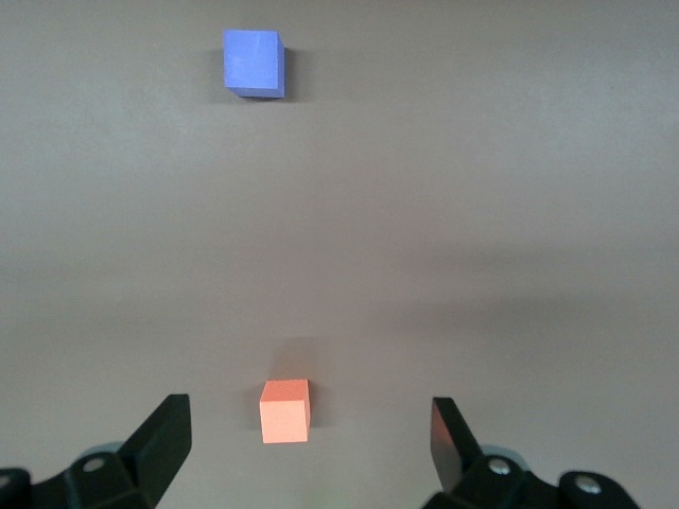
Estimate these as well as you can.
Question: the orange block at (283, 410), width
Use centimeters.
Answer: Around 6.6 centimeters

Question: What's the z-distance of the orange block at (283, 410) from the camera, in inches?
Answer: Around 21.4 inches

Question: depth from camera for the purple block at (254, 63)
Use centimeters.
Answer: Around 45.0 centimeters

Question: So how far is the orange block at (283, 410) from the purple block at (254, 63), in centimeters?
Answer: Around 43.0 centimeters

